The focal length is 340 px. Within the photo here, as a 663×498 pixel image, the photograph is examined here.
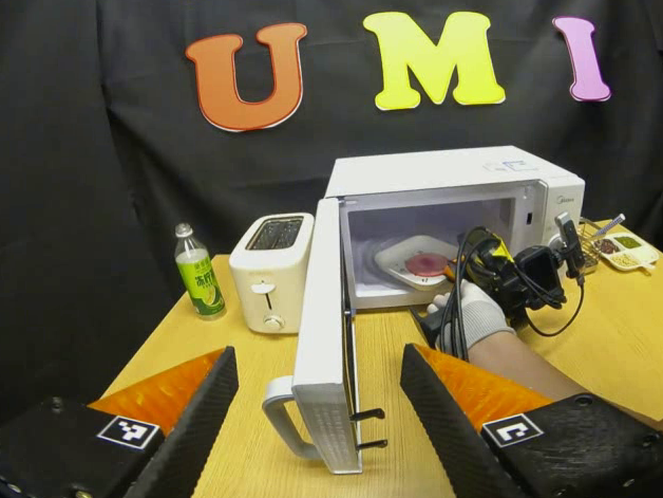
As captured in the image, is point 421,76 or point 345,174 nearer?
point 345,174

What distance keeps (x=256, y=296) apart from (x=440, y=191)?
321 mm

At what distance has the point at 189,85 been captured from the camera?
2.228ft

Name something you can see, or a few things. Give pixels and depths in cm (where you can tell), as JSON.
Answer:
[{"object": "table", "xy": [637, 337]}, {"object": "green bottle", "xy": [199, 272], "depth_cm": 53.7}, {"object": "white toaster", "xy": [272, 272], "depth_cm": 48.1}, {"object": "white microwave", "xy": [441, 173], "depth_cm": 50.2}]

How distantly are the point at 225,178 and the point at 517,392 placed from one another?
807mm

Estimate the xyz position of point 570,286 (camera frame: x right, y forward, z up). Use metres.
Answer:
(0.462, 0.536, -0.099)

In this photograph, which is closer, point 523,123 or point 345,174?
point 345,174

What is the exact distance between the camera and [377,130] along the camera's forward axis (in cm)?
76.3

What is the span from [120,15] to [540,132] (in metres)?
1.197

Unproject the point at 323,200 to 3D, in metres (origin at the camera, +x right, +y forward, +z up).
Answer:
(-0.011, 0.452, 0.074)

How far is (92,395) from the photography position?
26.70 inches

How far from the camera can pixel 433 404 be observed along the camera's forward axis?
4.43 inches

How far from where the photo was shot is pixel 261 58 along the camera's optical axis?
26.36 inches

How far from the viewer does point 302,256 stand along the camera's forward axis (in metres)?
0.499

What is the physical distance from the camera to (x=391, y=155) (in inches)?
25.95

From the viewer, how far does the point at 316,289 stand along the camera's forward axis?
25.9 cm

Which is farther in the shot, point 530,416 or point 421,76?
point 421,76

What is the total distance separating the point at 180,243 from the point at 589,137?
107.1cm
